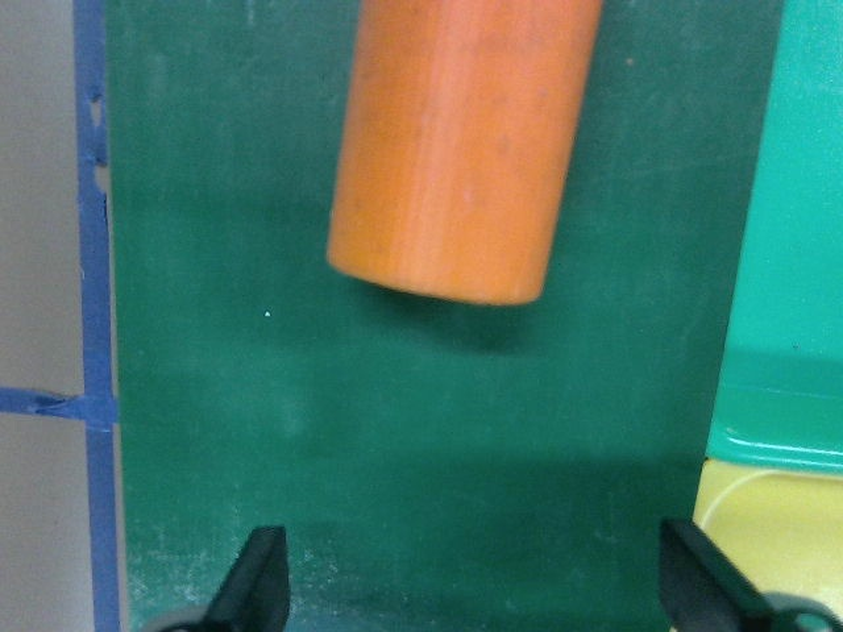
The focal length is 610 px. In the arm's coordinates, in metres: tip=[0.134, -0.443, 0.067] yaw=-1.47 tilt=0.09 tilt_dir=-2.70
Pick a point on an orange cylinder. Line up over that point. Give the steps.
Orange cylinder: pixel (466, 92)
Where the gripper would land: (469, 534)
Error right in the image ≈ -0.003 m
Error up in the image ≈ 0.107 m
Image right, in the arm's axes = (cos(yaw), sin(yaw)) = (cos(-1.47), sin(-1.47)) = (0.101, -0.995)
Image up, in the arm's axes = (-sin(yaw), cos(yaw)) = (0.995, 0.101)
Move = error right × image right + error up × image up = -0.003 × (0.101, -0.995) + 0.107 × (0.995, 0.101) = (0.106, 0.014) m
Goal = tip + move = (0.134, -0.443) + (0.106, 0.014) = (0.240, -0.429) m
Length of the move = √(0.106² + 0.014²) = 0.107 m
Lined up to begin with (within 0.02 m)? 0.107 ≥ 0.02, so no
